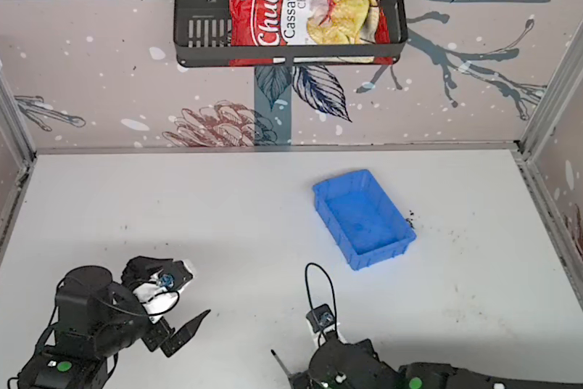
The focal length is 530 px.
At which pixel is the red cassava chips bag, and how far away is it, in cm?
(273, 1), 89.2 cm
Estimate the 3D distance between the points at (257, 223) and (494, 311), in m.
0.477
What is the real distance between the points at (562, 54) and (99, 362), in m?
1.051
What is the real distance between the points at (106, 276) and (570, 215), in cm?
97.7
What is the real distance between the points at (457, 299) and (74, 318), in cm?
70.7
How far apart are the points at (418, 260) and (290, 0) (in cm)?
55.5
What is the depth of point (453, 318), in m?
0.960
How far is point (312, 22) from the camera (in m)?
0.893
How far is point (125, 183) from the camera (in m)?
1.211
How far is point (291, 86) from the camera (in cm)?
116.1
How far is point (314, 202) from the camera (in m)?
1.113
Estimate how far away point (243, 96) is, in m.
1.175
